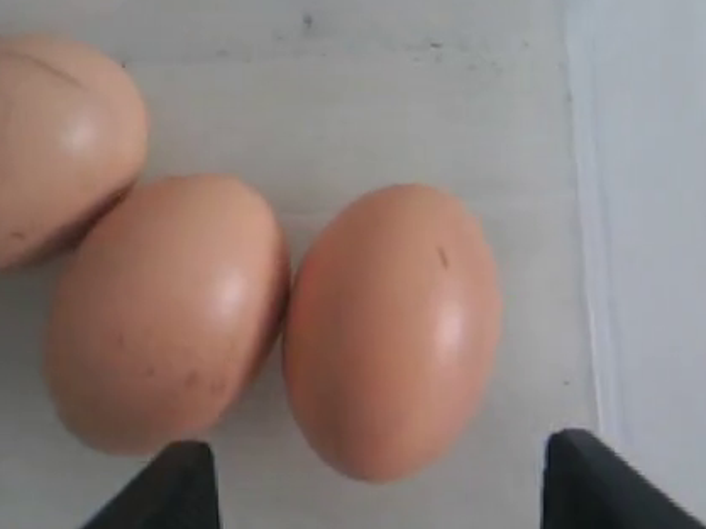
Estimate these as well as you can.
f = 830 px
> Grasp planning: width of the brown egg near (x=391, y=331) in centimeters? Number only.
4.0
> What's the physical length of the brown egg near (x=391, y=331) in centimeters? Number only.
5.8
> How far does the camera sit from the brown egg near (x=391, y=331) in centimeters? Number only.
14.9
